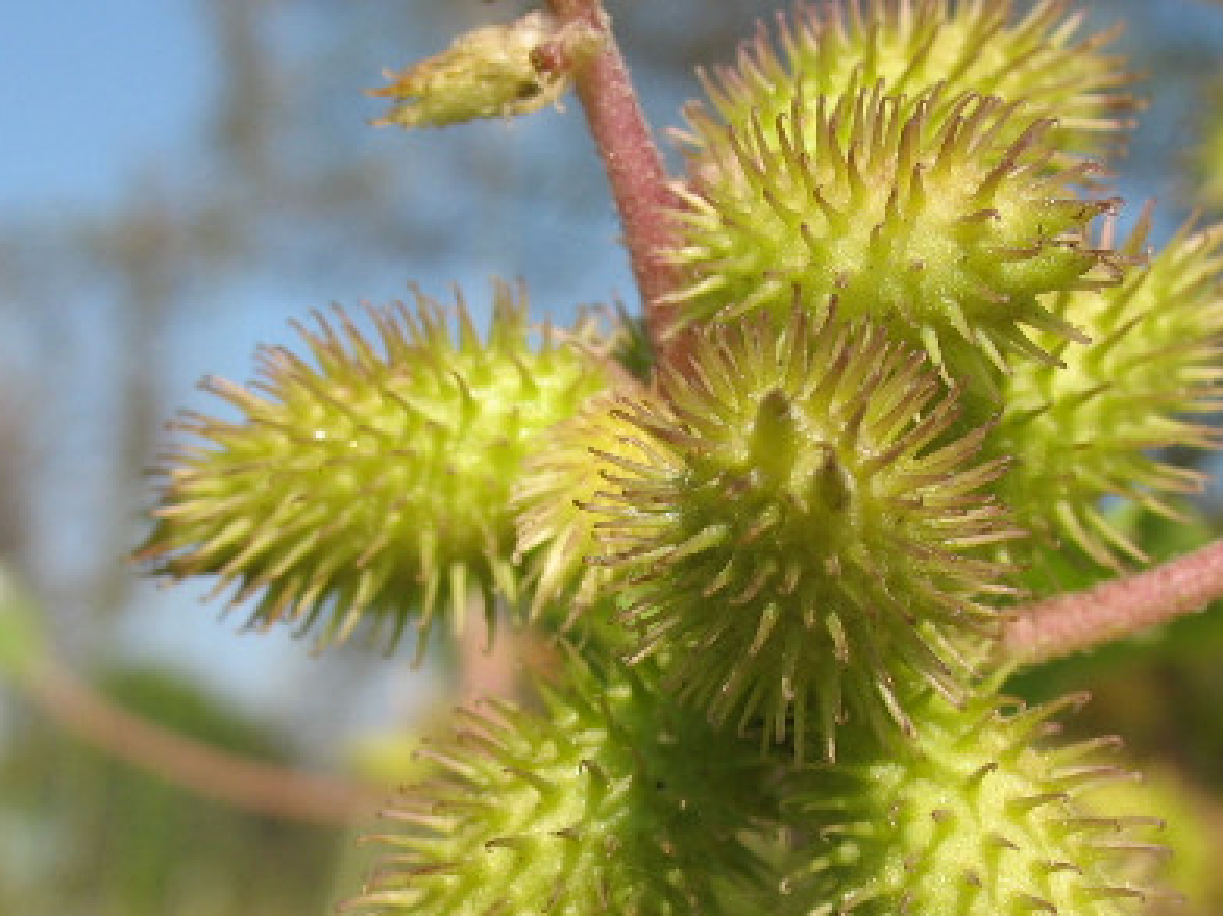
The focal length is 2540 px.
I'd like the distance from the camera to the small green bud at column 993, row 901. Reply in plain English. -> Somewhere near 98 millimeters.
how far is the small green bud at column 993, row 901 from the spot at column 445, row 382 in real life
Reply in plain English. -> I get 33 millimeters.
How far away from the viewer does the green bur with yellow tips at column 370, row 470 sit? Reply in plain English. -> Somewhere near 108 millimeters.
